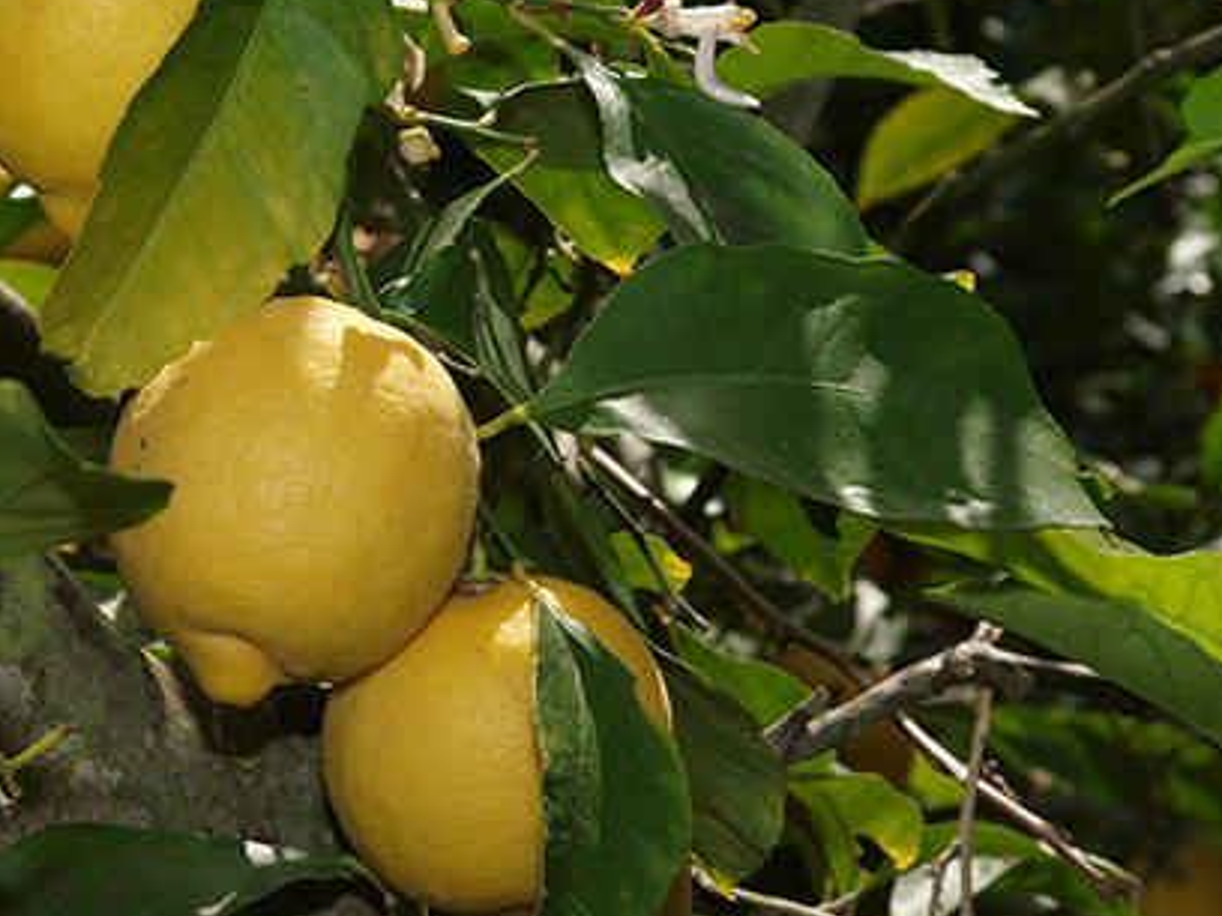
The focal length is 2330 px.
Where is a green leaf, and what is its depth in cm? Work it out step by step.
Position in the image: (822, 387)
Edge pixels: (588, 327), (1067, 447)
Size in the image = √((1067 - 588)² + (447 - 327)²) = 494 px
Actual size ≈ 9.8 cm
Depth = focal length × actual size / size in the image = 2330 × 9.8 / 494 = 46.2 cm
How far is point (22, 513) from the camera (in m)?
0.38
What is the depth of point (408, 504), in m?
0.43
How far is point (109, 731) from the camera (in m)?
0.49
